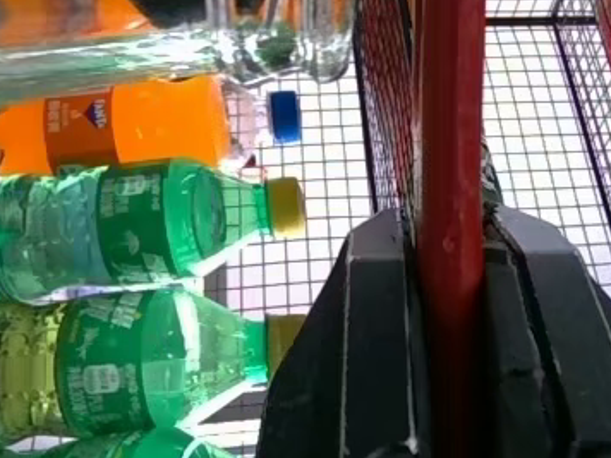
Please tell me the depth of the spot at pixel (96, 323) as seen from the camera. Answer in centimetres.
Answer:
28.8 cm
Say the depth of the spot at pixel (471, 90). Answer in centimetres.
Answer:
7.1 cm
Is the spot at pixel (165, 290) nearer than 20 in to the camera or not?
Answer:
Yep
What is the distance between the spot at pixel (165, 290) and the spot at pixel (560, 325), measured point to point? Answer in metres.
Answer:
0.253 m
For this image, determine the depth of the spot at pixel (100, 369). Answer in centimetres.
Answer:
28.2 cm
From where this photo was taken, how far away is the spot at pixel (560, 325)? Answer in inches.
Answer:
2.6 in
